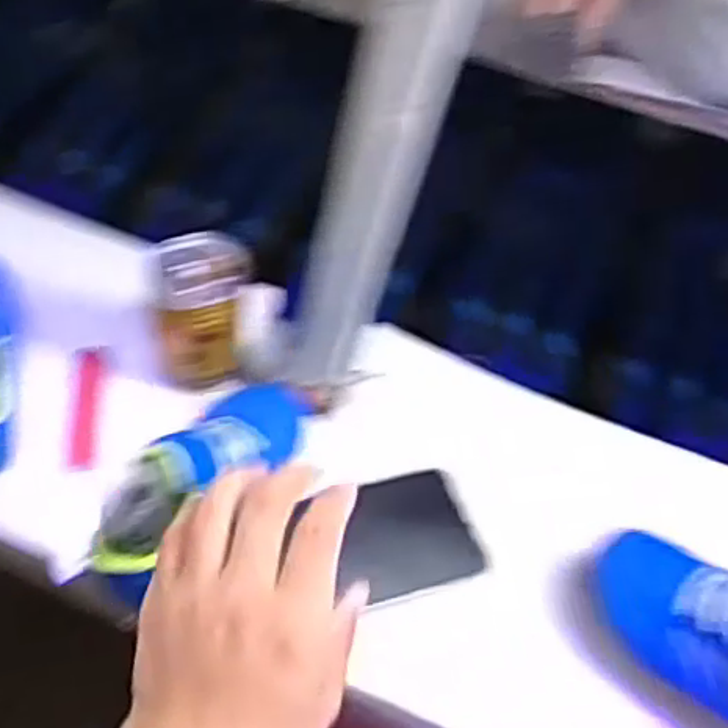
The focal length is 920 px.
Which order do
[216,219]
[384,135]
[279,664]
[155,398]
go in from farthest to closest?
[216,219], [155,398], [384,135], [279,664]

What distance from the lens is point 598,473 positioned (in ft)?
2.163

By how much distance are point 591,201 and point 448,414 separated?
14.05 inches

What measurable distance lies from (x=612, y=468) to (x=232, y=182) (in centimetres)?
51.8

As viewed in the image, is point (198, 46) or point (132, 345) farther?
point (198, 46)

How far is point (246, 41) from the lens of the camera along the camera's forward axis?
3.185ft

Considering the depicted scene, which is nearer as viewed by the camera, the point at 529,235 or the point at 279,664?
the point at 279,664

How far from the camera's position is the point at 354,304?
56.2 centimetres

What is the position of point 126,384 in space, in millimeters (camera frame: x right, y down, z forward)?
(-162, 14, 609)

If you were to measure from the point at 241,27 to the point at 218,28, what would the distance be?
0.024m

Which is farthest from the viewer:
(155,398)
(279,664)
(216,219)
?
(216,219)

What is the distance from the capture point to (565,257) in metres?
0.905

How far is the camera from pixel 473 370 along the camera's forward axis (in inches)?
26.21

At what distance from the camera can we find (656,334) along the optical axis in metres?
0.829

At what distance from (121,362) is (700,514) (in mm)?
408

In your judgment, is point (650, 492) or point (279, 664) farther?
point (650, 492)

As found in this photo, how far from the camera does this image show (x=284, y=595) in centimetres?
39.3

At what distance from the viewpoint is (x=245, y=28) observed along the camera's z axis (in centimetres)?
96.9

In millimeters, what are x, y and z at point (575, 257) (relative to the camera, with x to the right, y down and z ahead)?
(182, -94, 900)

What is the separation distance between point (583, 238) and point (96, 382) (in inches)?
19.49

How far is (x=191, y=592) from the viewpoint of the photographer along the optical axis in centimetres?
39.7

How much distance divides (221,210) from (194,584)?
0.560 m

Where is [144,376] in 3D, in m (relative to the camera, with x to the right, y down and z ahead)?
(-0.158, 0.009, 0.648)
